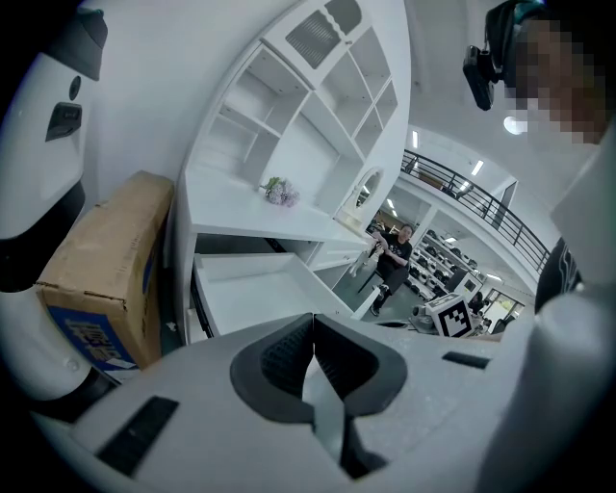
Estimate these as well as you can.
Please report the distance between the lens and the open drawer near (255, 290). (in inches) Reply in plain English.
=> It's 15.5 inches away.
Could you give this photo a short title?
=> Robot gripper facing a white desk
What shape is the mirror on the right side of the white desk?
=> Oval or arched
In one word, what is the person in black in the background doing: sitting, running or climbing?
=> Sitting
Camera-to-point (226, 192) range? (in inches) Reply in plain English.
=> About 14.6 inches from the camera.
